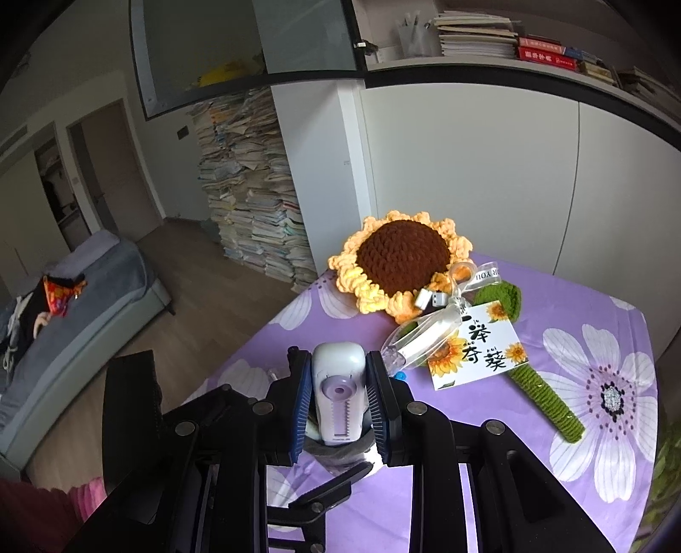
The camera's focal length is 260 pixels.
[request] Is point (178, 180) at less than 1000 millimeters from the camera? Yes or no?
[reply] no
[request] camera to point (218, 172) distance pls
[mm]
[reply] Looks like 1132 millimeters.
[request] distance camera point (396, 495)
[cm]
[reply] I'd say 17.1 centimeters.
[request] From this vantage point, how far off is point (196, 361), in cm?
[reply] I'd say 100.9 centimeters.
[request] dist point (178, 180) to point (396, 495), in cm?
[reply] About 290.4 centimeters, straight-line.
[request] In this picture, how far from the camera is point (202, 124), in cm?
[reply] I'd estimate 98.2 centimeters.
